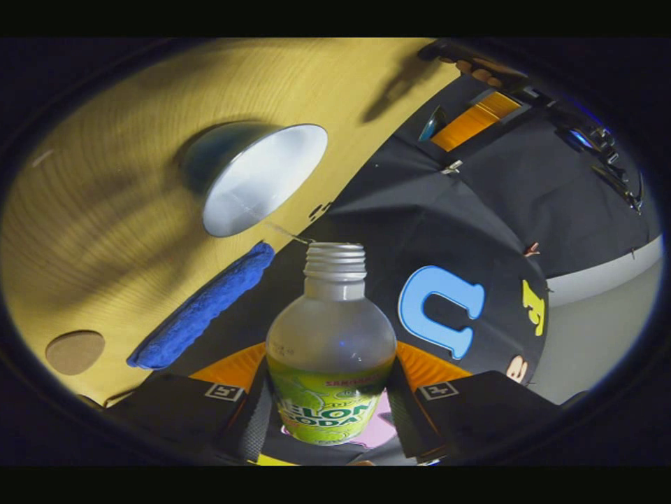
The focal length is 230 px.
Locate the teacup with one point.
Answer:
(261,175)

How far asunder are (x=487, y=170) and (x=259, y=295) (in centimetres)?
82.0

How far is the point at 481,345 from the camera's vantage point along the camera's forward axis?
1.774 ft

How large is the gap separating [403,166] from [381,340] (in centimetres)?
66.8

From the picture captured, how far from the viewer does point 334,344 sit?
84 mm

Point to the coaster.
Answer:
(75, 351)

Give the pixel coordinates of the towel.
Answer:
(202,308)

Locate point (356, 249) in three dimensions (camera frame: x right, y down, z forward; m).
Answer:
(0.010, -0.001, 0.102)

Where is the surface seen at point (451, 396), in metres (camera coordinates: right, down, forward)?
(0.047, 0.064, 0.061)

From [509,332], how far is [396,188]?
66.8cm

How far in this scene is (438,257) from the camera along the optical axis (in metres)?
0.603

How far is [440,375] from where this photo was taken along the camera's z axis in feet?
0.266

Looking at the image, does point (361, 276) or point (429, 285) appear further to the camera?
point (429, 285)

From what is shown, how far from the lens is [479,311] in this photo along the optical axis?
572 millimetres

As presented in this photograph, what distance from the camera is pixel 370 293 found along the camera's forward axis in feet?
2.044

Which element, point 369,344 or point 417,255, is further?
point 417,255

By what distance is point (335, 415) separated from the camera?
86 millimetres

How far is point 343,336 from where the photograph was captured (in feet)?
0.284

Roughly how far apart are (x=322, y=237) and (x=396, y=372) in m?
0.581

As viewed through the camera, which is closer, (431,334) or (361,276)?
(361,276)

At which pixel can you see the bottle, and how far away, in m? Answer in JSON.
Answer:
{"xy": [332, 337], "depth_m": 0.086}
